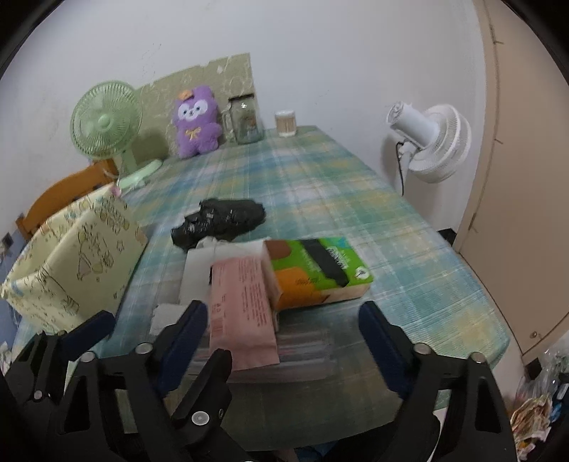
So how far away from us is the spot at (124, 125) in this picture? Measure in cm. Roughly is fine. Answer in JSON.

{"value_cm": 40}

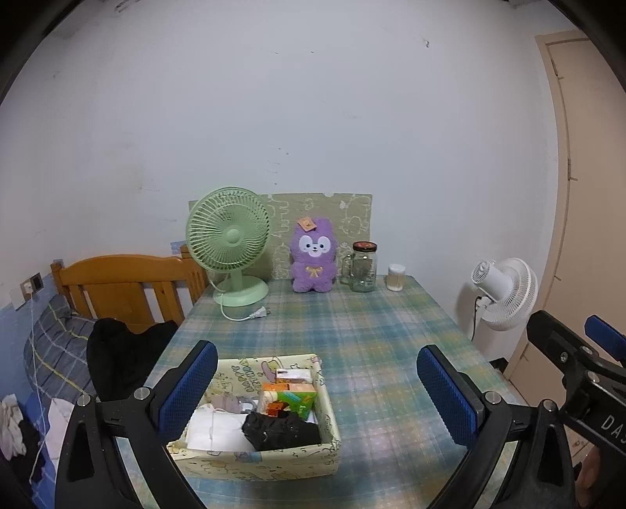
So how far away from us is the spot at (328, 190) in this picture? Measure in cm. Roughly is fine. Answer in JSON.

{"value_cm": 72}

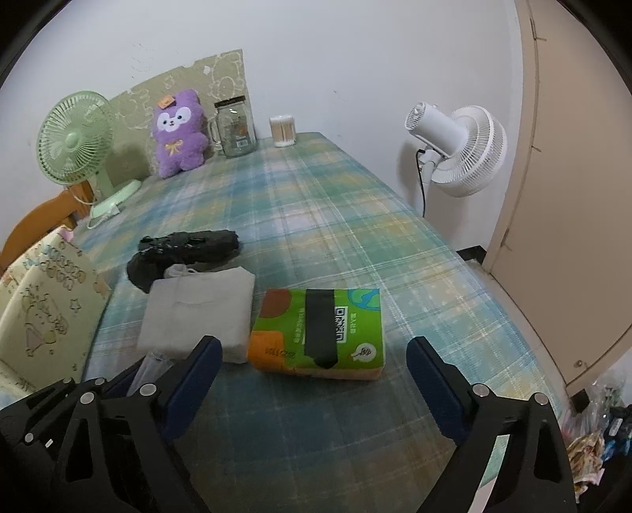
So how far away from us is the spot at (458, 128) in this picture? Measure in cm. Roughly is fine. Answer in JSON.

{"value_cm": 47}

